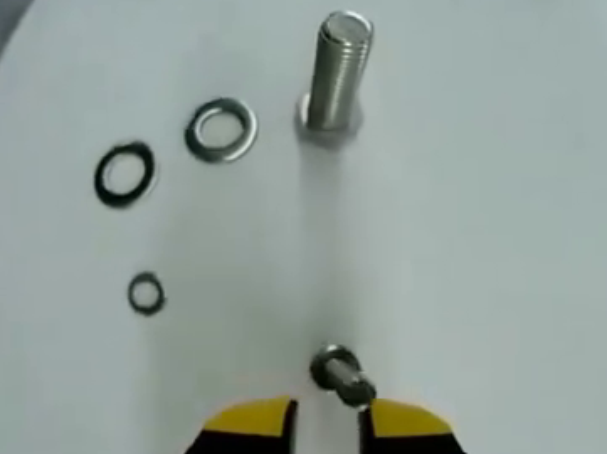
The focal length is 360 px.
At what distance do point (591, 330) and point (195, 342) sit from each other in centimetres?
20.9

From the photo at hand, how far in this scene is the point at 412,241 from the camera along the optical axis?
155 millimetres

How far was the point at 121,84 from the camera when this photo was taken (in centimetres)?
17.1

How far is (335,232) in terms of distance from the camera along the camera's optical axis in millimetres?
154

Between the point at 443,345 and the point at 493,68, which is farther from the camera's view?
the point at 493,68

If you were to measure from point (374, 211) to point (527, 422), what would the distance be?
13.6 centimetres

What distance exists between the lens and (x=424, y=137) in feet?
0.556

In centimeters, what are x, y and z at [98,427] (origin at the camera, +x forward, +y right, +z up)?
(12.6, -9.6, -9.1)

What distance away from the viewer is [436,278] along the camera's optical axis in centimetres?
15.1

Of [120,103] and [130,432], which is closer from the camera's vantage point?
[130,432]

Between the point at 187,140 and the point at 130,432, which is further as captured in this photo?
the point at 187,140

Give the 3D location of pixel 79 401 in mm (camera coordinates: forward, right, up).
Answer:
(128, -106, -79)

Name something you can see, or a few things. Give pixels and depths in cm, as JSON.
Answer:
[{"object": "large bolt", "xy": [337, 74], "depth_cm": 12.3}, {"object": "small bolt", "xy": [340, 375], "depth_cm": 13.0}]

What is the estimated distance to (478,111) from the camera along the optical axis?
177 mm

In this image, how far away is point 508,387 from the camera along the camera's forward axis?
0.458ft

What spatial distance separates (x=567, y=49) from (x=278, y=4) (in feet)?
0.750

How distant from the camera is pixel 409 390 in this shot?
0.138 meters

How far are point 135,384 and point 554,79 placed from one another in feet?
1.019
